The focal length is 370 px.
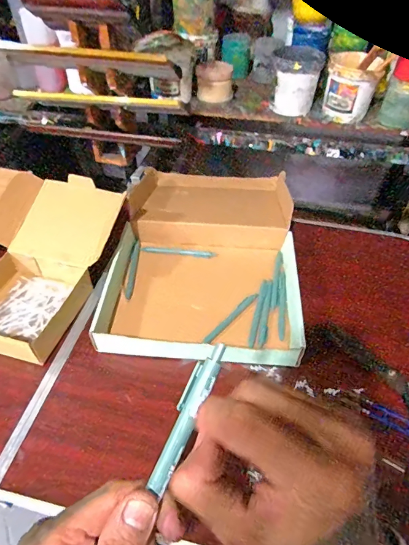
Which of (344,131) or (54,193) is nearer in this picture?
(54,193)

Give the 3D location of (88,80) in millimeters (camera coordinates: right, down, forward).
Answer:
(-238, -395, 761)

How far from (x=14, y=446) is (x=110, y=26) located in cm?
68.9

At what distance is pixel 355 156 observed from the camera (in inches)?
32.97

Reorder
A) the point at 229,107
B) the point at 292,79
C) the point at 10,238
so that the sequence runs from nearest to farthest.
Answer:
the point at 10,238
the point at 292,79
the point at 229,107

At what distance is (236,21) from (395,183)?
1.996 ft

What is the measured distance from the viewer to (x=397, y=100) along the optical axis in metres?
0.835

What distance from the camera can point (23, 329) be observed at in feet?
1.897

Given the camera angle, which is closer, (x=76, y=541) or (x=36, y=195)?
(x=76, y=541)

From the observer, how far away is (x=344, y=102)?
85.1 centimetres

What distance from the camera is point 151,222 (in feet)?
2.259

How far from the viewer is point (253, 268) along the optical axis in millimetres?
704

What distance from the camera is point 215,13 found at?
3.037 feet

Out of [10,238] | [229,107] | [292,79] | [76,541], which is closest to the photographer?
[76,541]

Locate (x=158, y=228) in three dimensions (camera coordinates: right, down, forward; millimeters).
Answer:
(-87, -83, 692)

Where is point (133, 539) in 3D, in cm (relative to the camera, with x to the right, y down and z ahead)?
(-3.5, 13.3, 18.5)

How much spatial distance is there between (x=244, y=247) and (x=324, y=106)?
0.445m

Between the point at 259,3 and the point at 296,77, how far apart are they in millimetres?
363

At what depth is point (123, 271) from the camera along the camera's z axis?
0.652m

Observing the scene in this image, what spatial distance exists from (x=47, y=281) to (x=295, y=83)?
0.679 metres

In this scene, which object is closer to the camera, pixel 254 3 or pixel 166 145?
pixel 166 145

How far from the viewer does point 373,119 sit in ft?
2.862

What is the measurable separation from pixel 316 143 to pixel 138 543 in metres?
0.840
